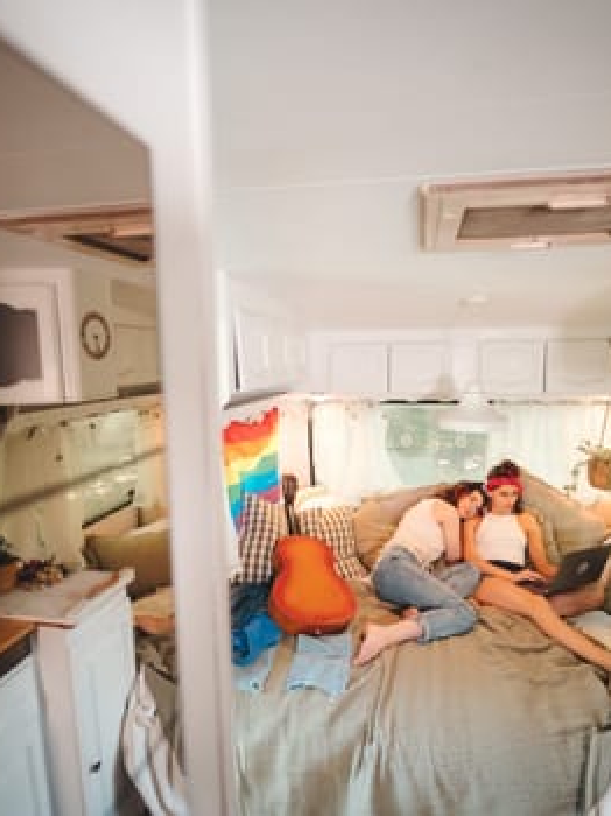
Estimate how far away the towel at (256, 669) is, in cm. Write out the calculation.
Edges: (275, 645), (237, 688)
Real span ≈ 24.3 cm
Apparent span = √((275 - 237)² + (688 - 645)²) = 57 px
Focal length ≈ 380 px
Depth = focal length · real span / apparent span = 380 · 24.3 / 57 = 162.0 cm
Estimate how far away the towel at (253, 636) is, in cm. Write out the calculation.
Edges: (232, 661), (278, 626)
Real span ≈ 26.3 cm
Apparent span = √((278 - 232)² + (661 - 626)²) = 58 px
Depth = focal length · real span / apparent span = 380 · 26.3 / 58 = 172.3 cm
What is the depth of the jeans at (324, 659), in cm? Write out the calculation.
Edges: (289, 667), (352, 667)
Real span ≈ 27.0 cm
Apparent span = 352 - 289 = 63 px
Depth = focal length · real span / apparent span = 380 · 27.0 / 63 = 162.9 cm
